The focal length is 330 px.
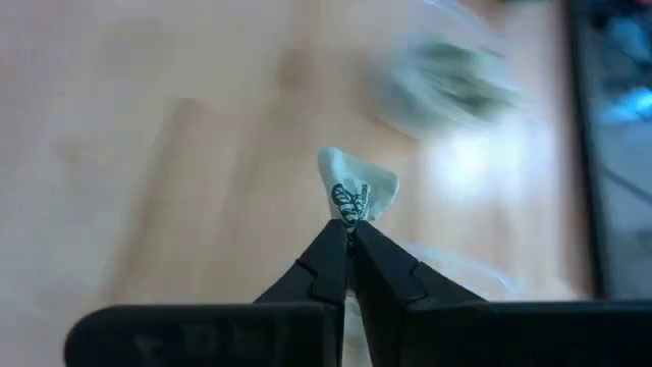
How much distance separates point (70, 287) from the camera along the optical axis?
0.14m

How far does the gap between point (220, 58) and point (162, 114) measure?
0.05m

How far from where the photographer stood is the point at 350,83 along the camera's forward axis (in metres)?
0.23

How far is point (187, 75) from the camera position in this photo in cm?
17.8

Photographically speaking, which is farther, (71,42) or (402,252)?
(71,42)

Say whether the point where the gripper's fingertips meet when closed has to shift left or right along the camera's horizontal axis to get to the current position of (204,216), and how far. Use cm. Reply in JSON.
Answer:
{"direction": "left", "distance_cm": 7.0}

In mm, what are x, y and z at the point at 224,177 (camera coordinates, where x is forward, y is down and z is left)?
(176, -2, 52)

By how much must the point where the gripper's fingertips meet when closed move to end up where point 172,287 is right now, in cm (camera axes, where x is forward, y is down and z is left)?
(4.4, 3.0, 8.0)

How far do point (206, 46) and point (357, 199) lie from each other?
0.14 metres

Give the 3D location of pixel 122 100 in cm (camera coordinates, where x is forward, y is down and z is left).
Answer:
(16.0, -4.0, 9.8)

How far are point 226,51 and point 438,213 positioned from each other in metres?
0.18

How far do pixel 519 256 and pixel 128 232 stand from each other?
28.5 centimetres

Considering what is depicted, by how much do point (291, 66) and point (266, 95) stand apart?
1.13 inches

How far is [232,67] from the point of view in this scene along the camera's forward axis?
192 millimetres

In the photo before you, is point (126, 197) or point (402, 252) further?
point (126, 197)

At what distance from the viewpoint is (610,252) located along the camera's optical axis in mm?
344

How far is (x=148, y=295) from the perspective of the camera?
0.15 metres

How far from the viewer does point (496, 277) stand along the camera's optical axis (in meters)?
0.26

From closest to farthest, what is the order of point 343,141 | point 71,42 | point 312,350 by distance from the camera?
point 312,350 → point 71,42 → point 343,141

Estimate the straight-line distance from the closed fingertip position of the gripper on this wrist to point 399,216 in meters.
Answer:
0.12

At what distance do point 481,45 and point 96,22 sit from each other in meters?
0.31

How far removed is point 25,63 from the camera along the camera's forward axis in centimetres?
14.5

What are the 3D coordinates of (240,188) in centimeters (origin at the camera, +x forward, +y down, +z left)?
(17.9, 0.3, 4.4)

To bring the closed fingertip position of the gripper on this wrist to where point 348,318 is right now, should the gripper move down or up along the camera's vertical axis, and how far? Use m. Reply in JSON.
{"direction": "down", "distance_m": 0.058}

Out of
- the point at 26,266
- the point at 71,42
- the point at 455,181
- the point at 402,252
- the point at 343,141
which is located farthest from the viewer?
the point at 455,181

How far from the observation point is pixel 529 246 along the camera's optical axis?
0.29 m
